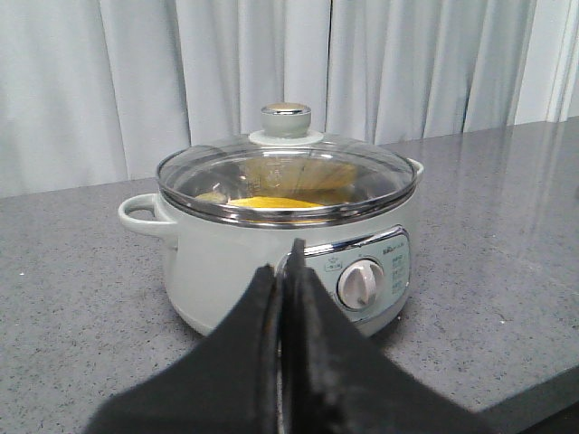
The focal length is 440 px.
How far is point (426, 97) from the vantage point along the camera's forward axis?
1.02 metres

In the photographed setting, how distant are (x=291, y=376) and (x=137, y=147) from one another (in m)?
0.75

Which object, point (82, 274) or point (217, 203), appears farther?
point (82, 274)

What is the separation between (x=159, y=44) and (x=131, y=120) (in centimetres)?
13.6

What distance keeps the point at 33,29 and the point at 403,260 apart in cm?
63.2

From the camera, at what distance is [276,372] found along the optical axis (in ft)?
0.30

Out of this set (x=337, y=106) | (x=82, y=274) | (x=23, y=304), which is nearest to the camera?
(x=23, y=304)

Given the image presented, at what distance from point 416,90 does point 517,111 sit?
0.35m

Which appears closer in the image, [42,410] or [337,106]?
[42,410]

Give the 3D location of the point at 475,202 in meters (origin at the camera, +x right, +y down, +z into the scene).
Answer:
(0.284, 0.008, 0.683)

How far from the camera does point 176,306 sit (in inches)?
15.31

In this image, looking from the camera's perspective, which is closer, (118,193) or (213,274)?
(213,274)

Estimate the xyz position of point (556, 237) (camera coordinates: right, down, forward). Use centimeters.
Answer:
(34.0, 5.1, 57.1)

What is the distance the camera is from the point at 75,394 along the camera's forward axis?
1.141 feet

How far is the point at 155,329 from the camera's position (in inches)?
16.48

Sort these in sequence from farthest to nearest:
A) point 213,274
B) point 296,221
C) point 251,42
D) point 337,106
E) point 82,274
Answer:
point 337,106
point 251,42
point 82,274
point 213,274
point 296,221

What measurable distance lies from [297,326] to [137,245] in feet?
1.68

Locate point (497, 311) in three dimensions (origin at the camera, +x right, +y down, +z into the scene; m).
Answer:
(0.201, 0.111, 0.435)

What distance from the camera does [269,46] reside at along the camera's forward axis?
2.707 ft

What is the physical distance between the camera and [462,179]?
772 mm

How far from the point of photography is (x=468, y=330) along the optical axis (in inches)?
16.11

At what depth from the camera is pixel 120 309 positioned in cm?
44.8

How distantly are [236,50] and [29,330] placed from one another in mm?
567
